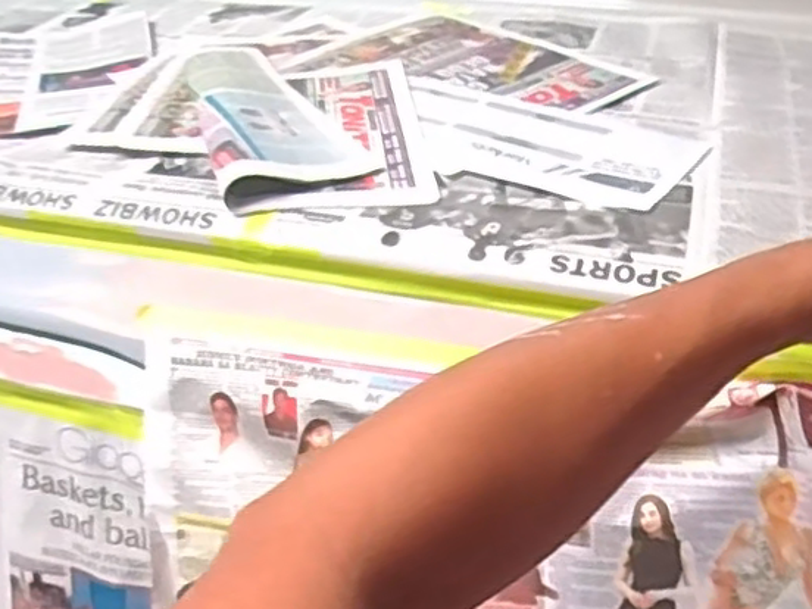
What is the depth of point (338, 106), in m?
0.758
